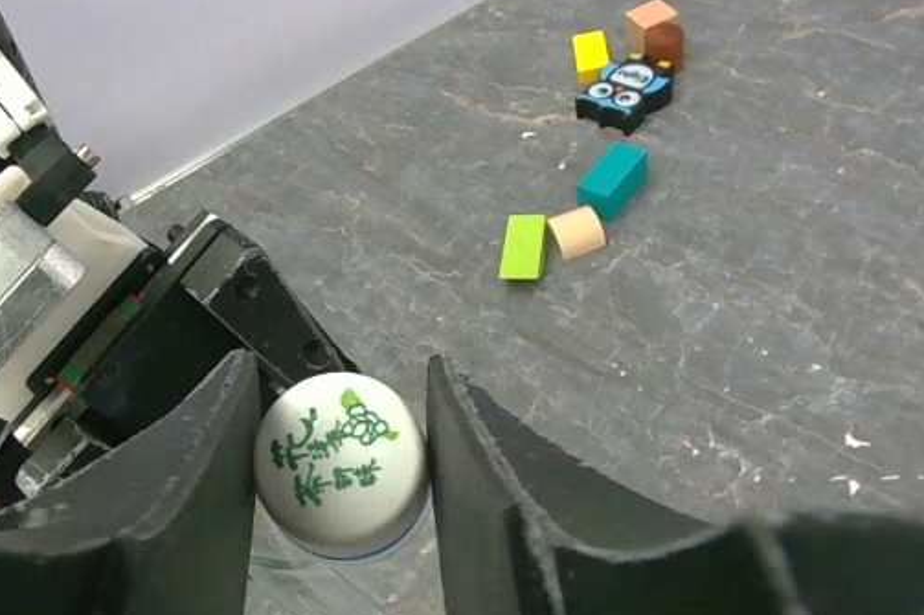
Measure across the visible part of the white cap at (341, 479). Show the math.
Real span: about 3.0 cm
Opposite edges: (341, 373), (341, 559)
Span in pixels = 559 - 373 = 186 px
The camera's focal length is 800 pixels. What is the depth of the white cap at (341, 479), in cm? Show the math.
Distance = focal length * real span / span in pixels = 800 * 3.0 / 186 = 12.9 cm
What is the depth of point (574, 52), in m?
0.664
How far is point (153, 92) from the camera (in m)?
0.742
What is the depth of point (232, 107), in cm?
78.8
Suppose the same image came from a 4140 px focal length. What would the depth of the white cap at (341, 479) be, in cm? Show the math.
Distance = focal length * real span / span in pixels = 4140 * 3.0 / 186 = 66.8 cm
